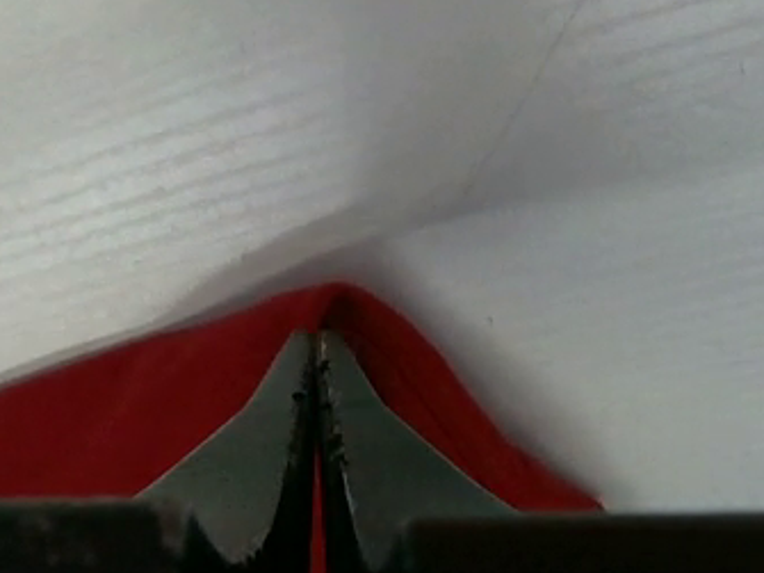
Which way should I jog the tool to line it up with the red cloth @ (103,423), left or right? Left
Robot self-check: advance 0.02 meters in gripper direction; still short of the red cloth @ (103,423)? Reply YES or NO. NO
